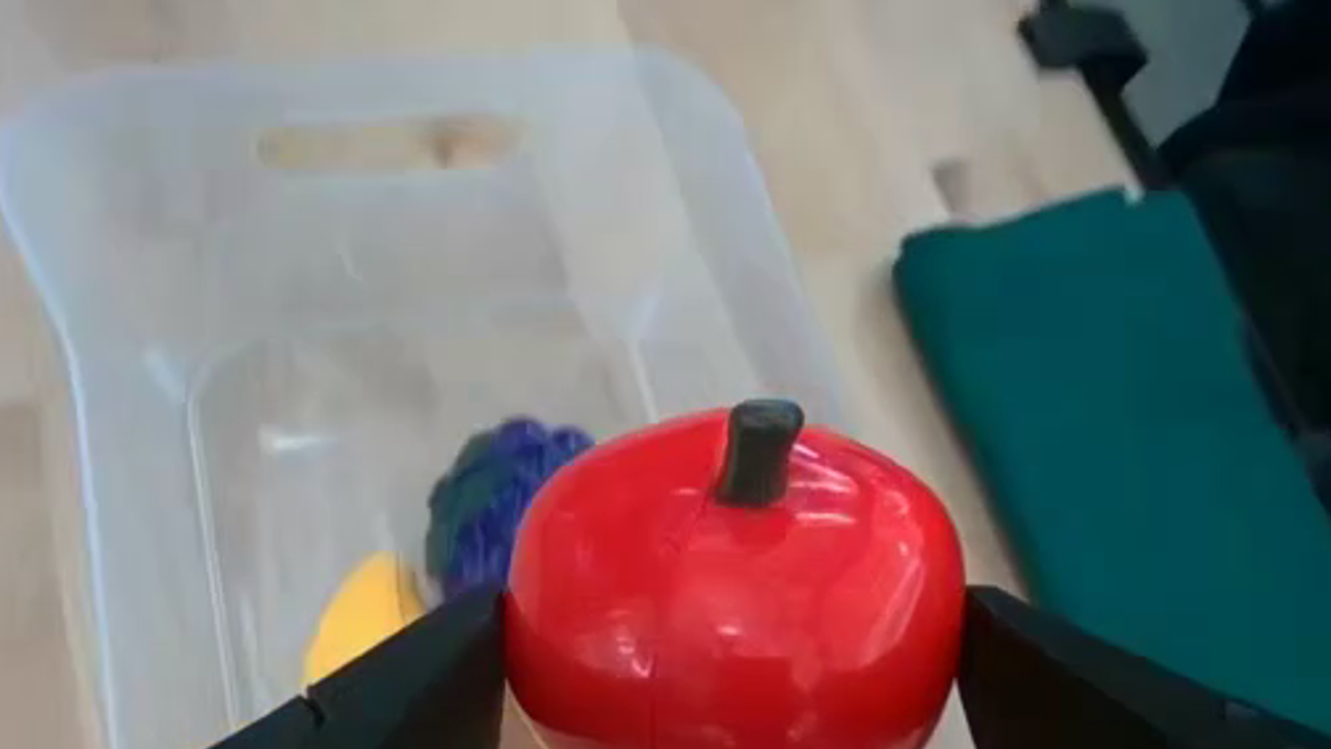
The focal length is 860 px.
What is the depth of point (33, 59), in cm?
23.6
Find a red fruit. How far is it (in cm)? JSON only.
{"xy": [739, 583], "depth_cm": 9.0}
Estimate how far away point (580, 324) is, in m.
0.248
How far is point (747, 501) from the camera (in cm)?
9.5
